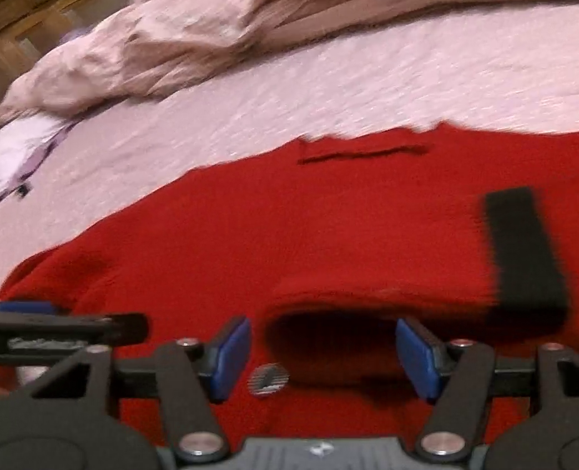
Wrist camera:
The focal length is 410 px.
farther item, the surface at column 336, row 338 vs the surface at column 62, row 252	the surface at column 62, row 252
farther item, the surface at column 528, row 25 vs the surface at column 333, row 166	the surface at column 528, row 25
farther item, the surface at column 124, row 226 vs the surface at column 250, row 52	the surface at column 250, row 52
the surface at column 551, row 68 distance to camera	36.0 cm
3D dist the surface at column 336, row 338 to the surface at column 528, row 25	51.6 cm
the surface at column 250, row 52 to the surface at column 551, row 68 dist	51.3 cm
